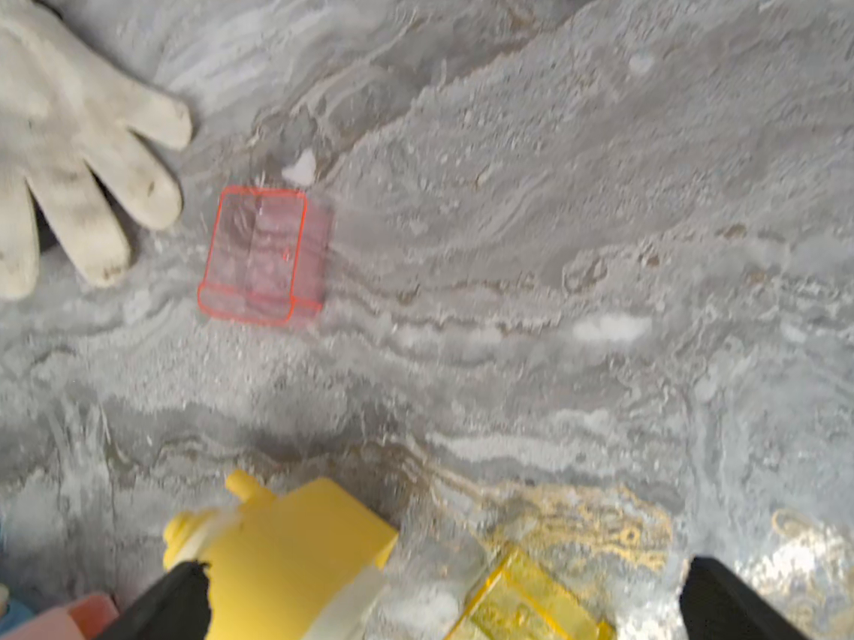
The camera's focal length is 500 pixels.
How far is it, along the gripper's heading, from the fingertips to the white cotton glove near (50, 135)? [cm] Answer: 24.5 cm
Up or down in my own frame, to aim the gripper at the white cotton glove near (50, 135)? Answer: Up
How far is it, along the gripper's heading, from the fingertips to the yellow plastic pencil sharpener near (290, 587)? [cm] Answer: 5.9 cm
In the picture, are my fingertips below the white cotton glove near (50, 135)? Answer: Yes
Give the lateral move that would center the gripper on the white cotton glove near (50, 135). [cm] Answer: 24.1 cm to the left
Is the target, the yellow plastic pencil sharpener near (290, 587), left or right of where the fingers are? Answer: Left
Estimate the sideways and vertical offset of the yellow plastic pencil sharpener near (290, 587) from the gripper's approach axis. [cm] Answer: 6.0 cm to the left / 8.1 cm down
